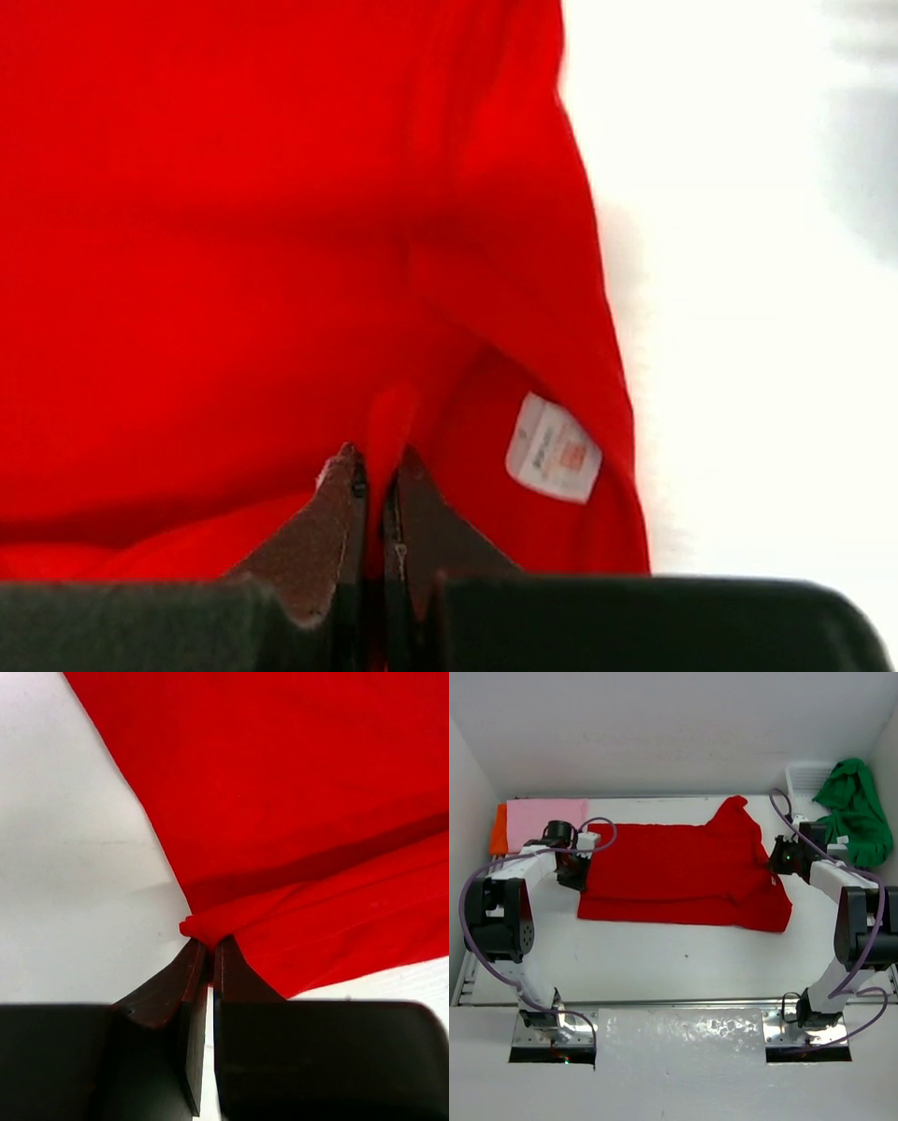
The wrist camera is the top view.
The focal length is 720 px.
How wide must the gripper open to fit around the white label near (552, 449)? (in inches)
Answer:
1.0 inches
